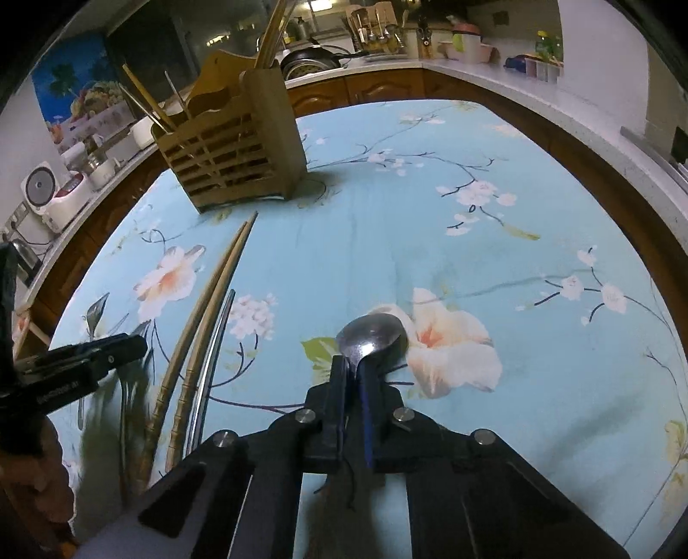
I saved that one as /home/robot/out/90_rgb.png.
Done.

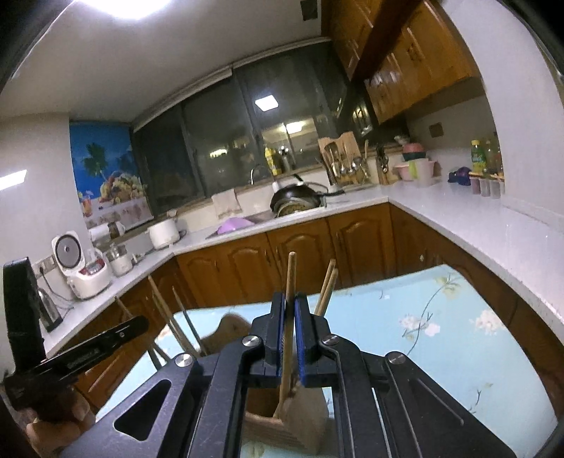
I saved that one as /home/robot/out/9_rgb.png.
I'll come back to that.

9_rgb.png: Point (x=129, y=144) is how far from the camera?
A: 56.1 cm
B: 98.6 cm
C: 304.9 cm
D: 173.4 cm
D
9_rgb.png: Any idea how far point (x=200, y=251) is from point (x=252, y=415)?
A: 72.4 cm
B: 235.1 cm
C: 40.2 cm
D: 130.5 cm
D
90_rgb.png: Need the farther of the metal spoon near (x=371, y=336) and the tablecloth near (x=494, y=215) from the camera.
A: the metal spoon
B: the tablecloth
B
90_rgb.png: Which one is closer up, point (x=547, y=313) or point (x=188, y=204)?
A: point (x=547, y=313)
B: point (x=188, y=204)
A
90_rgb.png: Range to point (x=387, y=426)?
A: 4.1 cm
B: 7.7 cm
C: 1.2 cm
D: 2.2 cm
B
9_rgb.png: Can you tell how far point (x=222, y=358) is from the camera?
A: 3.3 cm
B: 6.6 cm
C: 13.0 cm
B
